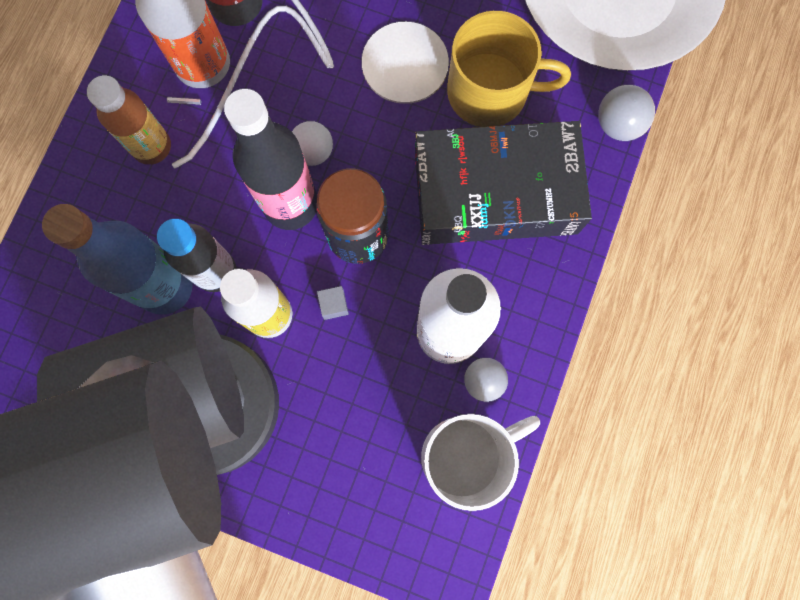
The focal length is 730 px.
> Would the box @ [501, 182] be more than 100 cm from the camera in this shot?
no
> Any idea how far the bottle @ [129, 120] is from the mug @ [497, 65]? No need to be exact.
39 cm
> I need to know: is the mug @ [497, 65] nearer the camera than the bottle @ [129, 120] is?
no
